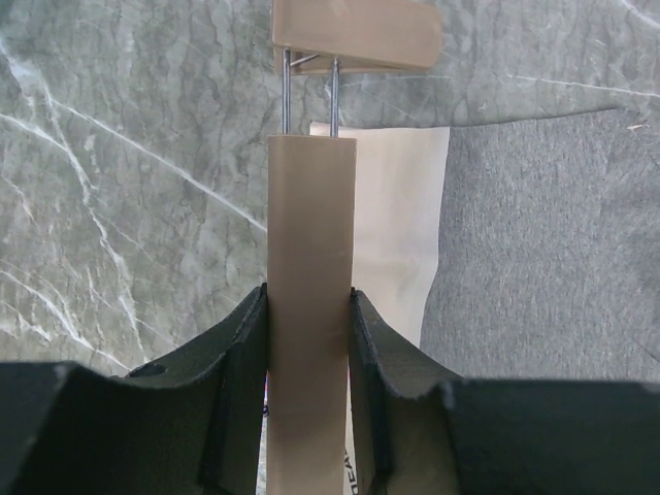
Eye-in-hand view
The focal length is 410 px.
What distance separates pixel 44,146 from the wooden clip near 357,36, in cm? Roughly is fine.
19 centimetres
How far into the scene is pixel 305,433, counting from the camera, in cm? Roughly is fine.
13 centimetres
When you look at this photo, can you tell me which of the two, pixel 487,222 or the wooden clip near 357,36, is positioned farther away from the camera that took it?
pixel 487,222
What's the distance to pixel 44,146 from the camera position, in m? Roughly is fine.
0.22 metres
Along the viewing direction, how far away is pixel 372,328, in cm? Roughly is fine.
10 centimetres
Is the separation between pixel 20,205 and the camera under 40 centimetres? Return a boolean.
true
